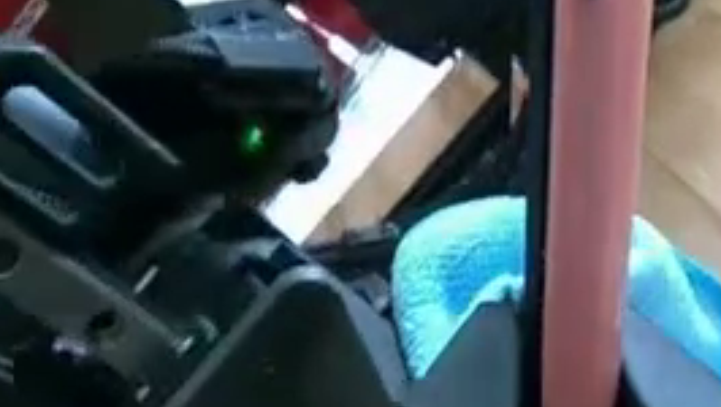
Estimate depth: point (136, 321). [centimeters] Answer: Around 14.8cm
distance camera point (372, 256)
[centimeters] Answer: Around 55.2cm
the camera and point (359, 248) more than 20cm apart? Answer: Yep
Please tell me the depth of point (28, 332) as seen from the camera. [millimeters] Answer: Around 152mm
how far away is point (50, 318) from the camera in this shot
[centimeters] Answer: Around 14.2cm
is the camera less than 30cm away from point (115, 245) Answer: Yep
